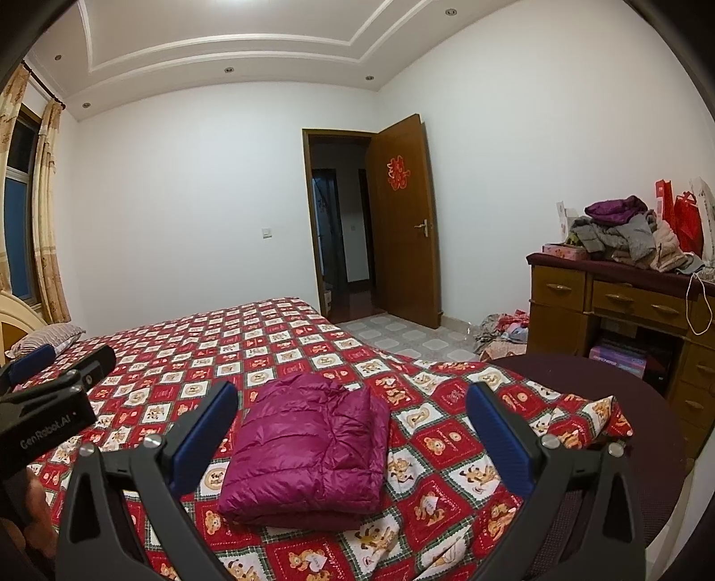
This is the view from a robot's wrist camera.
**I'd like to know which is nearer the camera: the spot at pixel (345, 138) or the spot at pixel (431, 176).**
spot at pixel (431, 176)

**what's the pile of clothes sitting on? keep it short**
the wooden desk

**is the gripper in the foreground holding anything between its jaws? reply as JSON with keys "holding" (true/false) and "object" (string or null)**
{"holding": false, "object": null}

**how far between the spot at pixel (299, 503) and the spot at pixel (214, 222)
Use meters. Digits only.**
2.33

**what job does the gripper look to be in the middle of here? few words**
folding a puffy jacket

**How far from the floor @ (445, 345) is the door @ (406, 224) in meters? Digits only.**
1.18

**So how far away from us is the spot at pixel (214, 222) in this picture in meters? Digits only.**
2.06

